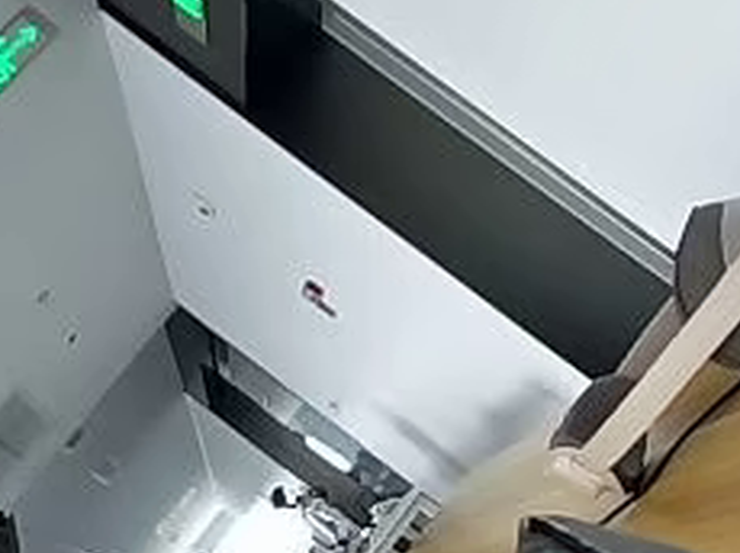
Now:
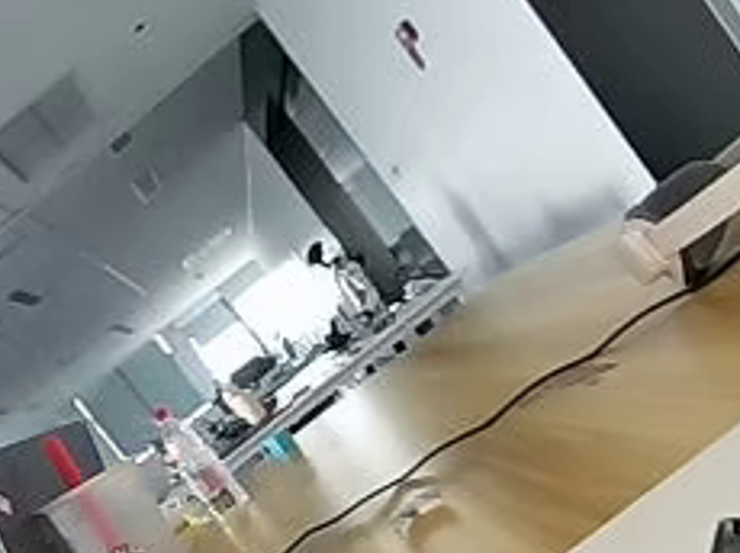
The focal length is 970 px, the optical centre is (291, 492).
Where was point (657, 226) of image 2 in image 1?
[583, 450]
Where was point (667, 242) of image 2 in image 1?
[597, 462]
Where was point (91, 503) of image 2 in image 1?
out of view
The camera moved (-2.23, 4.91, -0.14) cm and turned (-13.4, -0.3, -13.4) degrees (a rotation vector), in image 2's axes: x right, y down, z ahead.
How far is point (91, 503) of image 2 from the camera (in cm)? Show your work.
Match in image 1: out of view, so can't triangulate
Estimated depth: about 70.1 cm
